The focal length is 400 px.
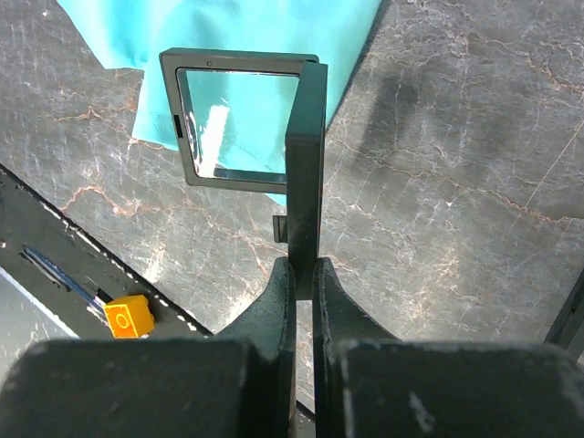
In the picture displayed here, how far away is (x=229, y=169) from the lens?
215 millimetres

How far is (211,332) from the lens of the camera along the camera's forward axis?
12.99 inches

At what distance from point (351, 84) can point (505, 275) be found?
5.33 inches

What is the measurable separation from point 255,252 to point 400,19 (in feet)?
0.566

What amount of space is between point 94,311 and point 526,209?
14.84 inches

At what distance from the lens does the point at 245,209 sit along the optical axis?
0.279 meters

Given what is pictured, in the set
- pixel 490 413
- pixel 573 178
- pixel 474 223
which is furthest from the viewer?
pixel 474 223

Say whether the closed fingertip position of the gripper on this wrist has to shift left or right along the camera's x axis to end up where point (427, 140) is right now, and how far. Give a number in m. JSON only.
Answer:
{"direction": "right", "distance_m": 0.068}

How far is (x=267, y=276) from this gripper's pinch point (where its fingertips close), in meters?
0.139

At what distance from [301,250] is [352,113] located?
0.402 feet

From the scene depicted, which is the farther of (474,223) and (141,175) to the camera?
(141,175)

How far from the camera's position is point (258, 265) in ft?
0.940

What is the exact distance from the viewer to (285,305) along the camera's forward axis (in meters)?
0.097

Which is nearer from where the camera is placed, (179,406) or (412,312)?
(179,406)

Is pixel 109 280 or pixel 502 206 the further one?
pixel 109 280

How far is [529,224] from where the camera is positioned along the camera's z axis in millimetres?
197

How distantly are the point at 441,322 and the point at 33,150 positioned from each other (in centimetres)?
37.8

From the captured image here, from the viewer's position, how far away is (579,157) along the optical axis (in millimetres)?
180

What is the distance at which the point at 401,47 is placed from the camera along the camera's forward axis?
20.4 centimetres

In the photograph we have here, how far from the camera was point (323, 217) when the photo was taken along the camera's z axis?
0.252 meters

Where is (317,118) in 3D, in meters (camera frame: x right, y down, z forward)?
(0.008, -0.030, 0.118)

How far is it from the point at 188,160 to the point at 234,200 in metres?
0.080

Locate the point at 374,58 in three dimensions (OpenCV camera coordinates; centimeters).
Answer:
(4.5, -8.7, 21.1)

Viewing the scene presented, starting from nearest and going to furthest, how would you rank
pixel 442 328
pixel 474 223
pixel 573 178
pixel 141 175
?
pixel 573 178 → pixel 474 223 → pixel 442 328 → pixel 141 175

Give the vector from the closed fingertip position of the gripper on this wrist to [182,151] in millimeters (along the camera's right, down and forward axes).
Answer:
(-60, -51, 52)

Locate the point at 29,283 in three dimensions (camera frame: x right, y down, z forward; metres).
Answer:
(-0.278, 0.068, 0.430)

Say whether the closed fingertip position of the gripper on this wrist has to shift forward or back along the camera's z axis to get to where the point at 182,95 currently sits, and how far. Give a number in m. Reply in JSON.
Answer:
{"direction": "forward", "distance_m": 0.033}
